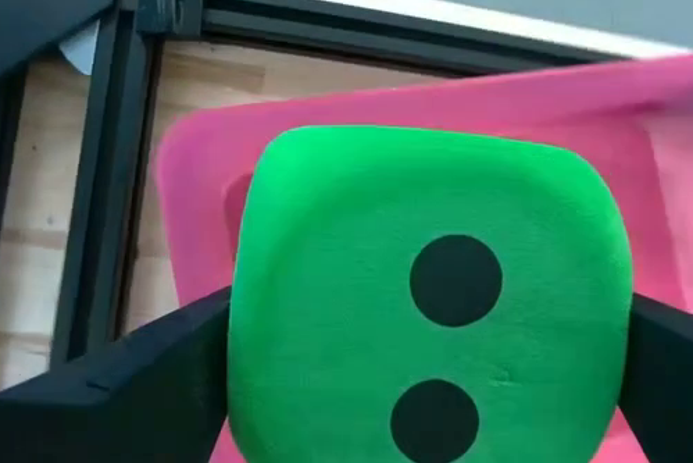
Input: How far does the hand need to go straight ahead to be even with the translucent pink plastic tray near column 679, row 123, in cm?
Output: 14.2 cm.
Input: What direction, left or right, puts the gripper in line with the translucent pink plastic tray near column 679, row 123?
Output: Confirmed: right.
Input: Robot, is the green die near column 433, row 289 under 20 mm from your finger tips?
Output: No
